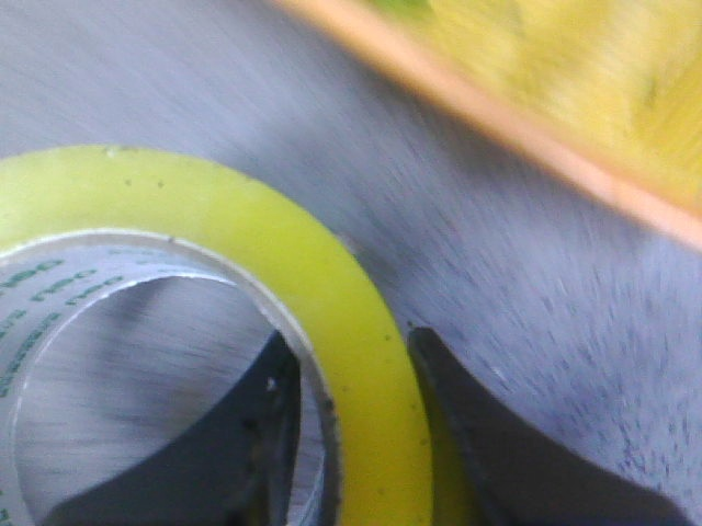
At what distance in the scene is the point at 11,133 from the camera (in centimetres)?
19.3

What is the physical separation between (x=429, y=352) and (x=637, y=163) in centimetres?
8.9

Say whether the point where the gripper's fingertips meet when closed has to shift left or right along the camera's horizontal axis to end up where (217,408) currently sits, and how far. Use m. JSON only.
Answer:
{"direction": "left", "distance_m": 0.019}

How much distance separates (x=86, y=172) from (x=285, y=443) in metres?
0.058

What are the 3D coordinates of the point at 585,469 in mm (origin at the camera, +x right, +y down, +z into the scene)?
(27, 27, 64)

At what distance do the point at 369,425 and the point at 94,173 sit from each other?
0.063 m

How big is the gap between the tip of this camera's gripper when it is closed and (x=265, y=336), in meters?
0.076

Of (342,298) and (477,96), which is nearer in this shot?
(342,298)

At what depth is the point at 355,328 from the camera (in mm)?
94

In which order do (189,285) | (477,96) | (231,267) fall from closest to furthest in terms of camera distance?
(231,267)
(477,96)
(189,285)

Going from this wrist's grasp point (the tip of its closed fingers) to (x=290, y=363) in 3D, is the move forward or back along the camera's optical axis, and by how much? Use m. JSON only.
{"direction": "back", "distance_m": 0.021}

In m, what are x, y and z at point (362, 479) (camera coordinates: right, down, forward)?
(0.002, 0.038, 0.087)

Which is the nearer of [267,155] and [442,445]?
[442,445]

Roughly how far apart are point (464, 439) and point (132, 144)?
0.163 meters

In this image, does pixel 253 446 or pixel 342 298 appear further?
pixel 342 298

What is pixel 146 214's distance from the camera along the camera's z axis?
3.65 inches

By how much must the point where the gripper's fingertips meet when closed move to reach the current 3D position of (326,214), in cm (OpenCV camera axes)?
(-0.9, -4.3, 7.4)

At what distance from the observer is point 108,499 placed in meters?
0.058

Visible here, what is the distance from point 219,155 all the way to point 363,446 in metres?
0.132

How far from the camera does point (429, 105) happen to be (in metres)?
0.197

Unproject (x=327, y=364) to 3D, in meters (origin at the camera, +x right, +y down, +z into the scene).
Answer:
(-0.004, 0.021, 0.092)

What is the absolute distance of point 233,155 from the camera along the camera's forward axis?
7.61 inches

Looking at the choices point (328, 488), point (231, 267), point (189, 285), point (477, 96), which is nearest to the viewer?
point (328, 488)

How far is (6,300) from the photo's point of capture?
11.6cm

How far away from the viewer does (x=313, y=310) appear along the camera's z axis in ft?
0.307

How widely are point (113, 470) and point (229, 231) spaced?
132mm

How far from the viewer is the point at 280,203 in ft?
0.320
